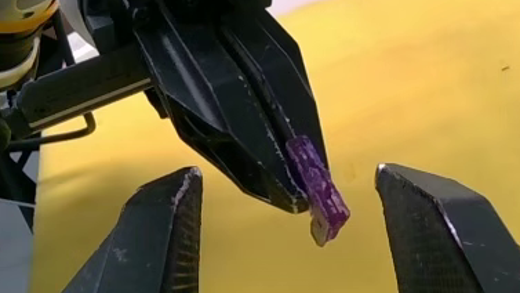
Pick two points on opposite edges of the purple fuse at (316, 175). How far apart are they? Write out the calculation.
True span ≈ 1.9 cm
Edges: (304, 136), (335, 237)
Span in pixels = √((335 − 304)² + (237 − 136)²) = 106 px
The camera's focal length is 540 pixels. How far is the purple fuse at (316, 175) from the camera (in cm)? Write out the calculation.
Distance = focal length × true span ÷ span in pixels = 540 × 1.9 ÷ 106 = 9.7 cm
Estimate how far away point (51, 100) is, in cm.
15.5
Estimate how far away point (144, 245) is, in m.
0.07
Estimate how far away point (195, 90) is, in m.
0.12
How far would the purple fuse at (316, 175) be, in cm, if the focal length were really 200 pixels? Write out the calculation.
Distance = focal length × true span ÷ span in pixels = 200 × 1.9 ÷ 106 = 3.6 cm
